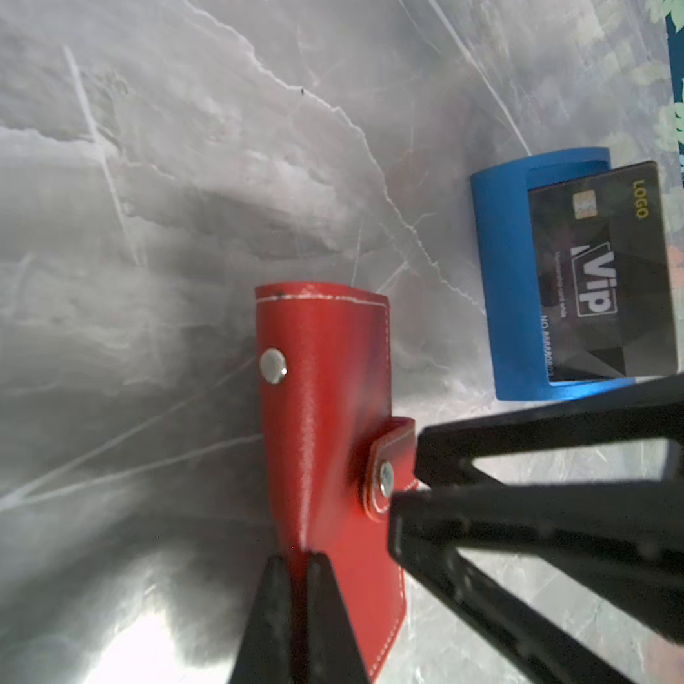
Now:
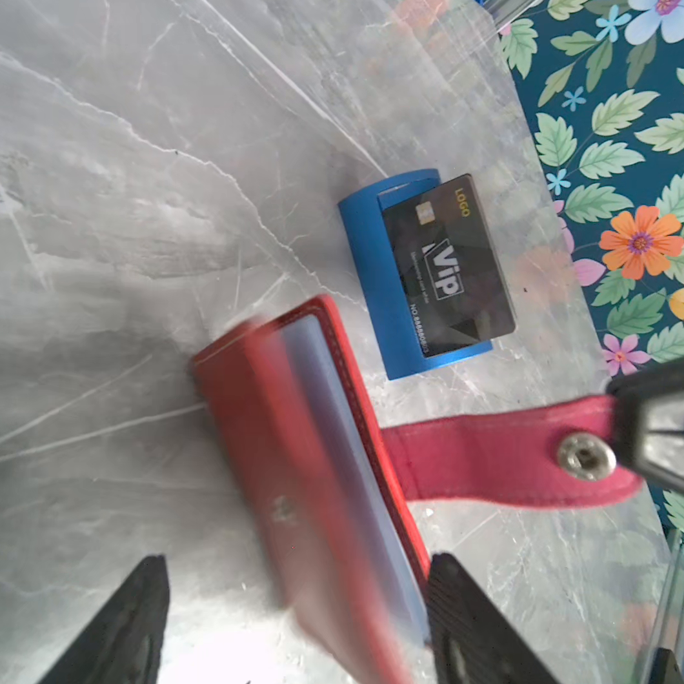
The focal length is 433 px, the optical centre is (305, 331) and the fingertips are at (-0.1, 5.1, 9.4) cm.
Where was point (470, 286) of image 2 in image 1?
[625, 307]
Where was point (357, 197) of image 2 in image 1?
[499, 171]
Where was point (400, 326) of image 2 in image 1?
[525, 339]
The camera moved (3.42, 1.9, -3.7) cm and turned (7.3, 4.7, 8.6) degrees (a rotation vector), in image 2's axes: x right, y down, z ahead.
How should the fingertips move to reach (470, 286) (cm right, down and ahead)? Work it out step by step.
Match in image 1: (625, 307)
Lens distortion: small
With the camera's turn undone = (625, 307) rotated by (-7.3, -4.7, -8.6) degrees = (569, 320)
Disparity in x = 569 − 470 = 99 px
Pixels from centre = 569 − 305 = 264 px
Depth = (focal length × move right − pixels from centre × move ahead) / disparity = (433 × 3.42 − 264 × (-3.7)) / 99 = (1480.86 − (-976.8)) / 99 = 2457.66 / 99 = 24.8 cm
Right of the camera ≈ 9.5 cm
Down from the camera ≈ -2.4 cm
Offset = (right, down, depth) − fingertips = (9.5, -2.4, 24.8) − (-0.1, 5.1, 9.4) = (9.6, -7.5, 15.4) cm
Between the fingers? no
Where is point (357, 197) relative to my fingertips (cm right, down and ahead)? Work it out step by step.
Match in image 1: (499, 171)
Lens distortion: small
With the camera's turn undone = (499, 171) rotated by (-7.3, -4.7, -8.6) degrees = (431, 212)
Disparity in x = 431 − 357 = 74 px
Pixels from centre = 431 − 305 = 126 px
Depth = (focal length × move right − pixels from centre × move ahead) / disparity = (433 × 3.42 − 126 × (-3.7)) / 74 = (1480.86 − (-466.2)) / 74 = 1947.06 / 74 = 26.3 cm
Right of the camera ≈ 3.2 cm
Down from the camera ≈ -7.7 cm
Offset = (right, down, depth) − fingertips = (3.2, -7.7, 26.3) − (-0.1, 5.1, 9.4) = (3.3, -12.8, 16.9) cm
Between the fingers? no
